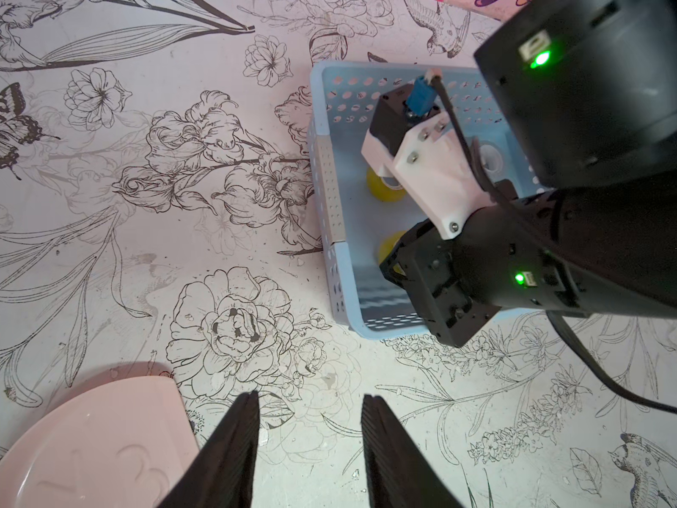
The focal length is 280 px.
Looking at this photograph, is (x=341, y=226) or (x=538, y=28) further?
(x=341, y=226)

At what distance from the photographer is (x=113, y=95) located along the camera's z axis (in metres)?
0.254

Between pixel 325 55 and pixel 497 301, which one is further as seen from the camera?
pixel 325 55

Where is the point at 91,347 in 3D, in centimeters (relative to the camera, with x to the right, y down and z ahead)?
(-19.6, 7.0, 20.9)

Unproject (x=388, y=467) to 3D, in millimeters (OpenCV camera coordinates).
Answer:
(11, 48, 71)

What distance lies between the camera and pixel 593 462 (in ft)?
1.059

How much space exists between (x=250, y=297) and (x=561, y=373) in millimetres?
341

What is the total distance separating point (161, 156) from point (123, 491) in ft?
0.844

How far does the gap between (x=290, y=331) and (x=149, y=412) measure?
12.1 cm

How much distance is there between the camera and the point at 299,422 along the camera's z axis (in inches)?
9.64

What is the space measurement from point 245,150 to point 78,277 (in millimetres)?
179

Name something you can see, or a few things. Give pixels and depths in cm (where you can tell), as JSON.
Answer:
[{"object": "box", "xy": [330, 189], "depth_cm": 20.9}, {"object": "paler ring", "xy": [491, 158]}, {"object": "pink hand mirror", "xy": [94, 444]}]

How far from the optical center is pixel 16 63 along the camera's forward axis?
0.764 ft

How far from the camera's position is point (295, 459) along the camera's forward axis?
238 mm

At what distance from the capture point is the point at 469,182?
0.169 metres

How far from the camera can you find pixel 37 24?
245 millimetres

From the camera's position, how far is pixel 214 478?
0.194 feet

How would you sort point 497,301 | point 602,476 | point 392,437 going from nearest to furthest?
point 392,437 < point 497,301 < point 602,476
